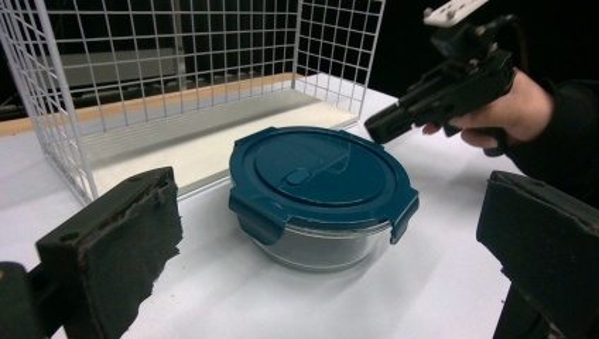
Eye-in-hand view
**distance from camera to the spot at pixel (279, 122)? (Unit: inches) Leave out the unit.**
17.7

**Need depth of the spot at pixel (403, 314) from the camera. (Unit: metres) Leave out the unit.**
0.220

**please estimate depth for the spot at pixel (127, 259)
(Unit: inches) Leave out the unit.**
2.6

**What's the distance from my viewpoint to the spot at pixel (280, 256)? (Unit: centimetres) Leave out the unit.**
24.0

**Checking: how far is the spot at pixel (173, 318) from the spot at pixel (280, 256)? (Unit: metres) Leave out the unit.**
0.085

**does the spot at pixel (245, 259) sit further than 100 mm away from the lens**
Yes

